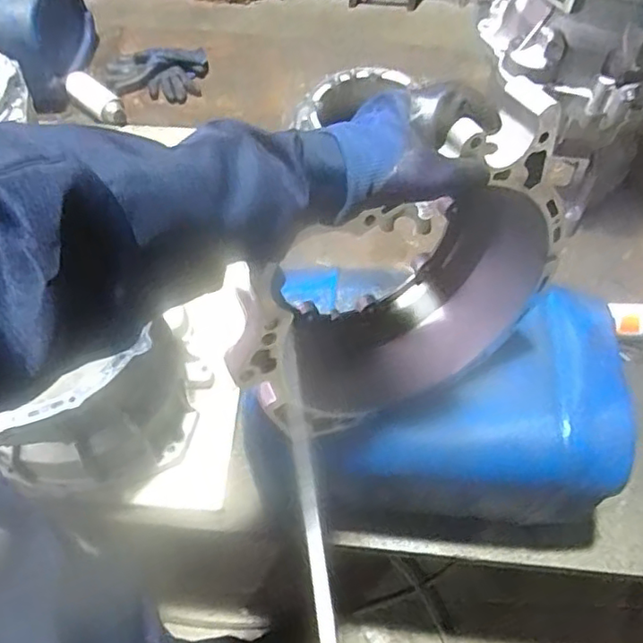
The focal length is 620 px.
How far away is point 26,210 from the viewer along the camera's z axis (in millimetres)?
258

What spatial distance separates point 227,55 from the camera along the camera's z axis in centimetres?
147.1

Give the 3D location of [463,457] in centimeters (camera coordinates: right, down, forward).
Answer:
(15.8, 15.1, 68.7)

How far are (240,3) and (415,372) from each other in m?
2.000

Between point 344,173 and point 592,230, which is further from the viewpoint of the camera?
point 592,230

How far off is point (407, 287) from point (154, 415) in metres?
0.397

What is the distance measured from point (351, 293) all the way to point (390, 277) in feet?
0.224

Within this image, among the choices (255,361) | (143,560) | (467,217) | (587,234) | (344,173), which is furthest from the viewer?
(587,234)

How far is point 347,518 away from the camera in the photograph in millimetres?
733

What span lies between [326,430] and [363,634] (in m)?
0.696

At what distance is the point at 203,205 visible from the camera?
35.1 centimetres

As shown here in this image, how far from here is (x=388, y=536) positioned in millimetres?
796

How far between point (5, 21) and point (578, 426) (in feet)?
4.101

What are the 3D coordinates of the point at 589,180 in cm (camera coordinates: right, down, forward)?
(49.0, -25.7, 112.3)

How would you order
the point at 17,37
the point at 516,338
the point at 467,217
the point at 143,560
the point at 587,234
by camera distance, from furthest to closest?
the point at 17,37, the point at 587,234, the point at 143,560, the point at 516,338, the point at 467,217

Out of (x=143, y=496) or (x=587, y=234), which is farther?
(x=587, y=234)

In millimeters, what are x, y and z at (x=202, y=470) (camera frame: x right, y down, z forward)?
(-171, 216, 889)

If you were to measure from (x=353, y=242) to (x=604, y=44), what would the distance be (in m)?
0.506

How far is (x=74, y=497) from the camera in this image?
2.759 feet

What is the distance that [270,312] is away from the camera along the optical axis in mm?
493

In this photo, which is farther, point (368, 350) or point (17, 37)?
point (17, 37)

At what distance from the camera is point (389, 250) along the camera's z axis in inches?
45.58

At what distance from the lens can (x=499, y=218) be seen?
0.644 m
